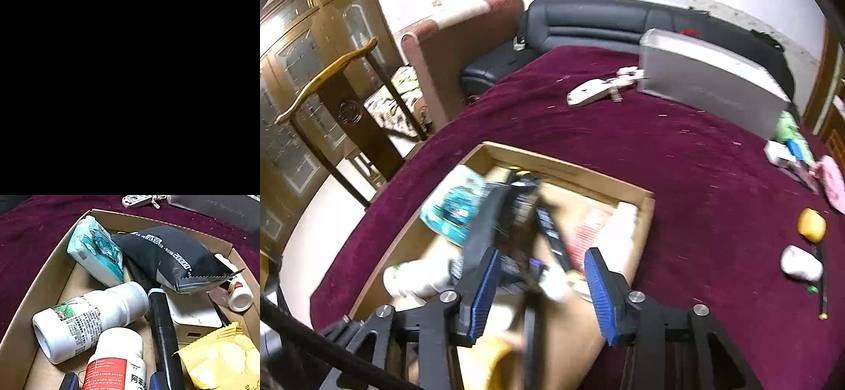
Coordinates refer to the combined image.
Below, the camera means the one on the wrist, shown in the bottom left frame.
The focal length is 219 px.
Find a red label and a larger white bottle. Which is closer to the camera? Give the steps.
Red label: at (113, 385), depth ~ 10.1 cm
Larger white bottle: at (89, 317), depth ~ 13.1 cm
Compare the depths: 10.1 < 13.1
Closer: red label
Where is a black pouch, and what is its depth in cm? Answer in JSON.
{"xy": [167, 253], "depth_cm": 15.6}
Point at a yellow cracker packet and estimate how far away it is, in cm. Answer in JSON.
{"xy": [232, 378], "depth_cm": 10.9}
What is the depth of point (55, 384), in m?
0.131
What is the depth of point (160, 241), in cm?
16.8
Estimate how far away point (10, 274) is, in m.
0.193
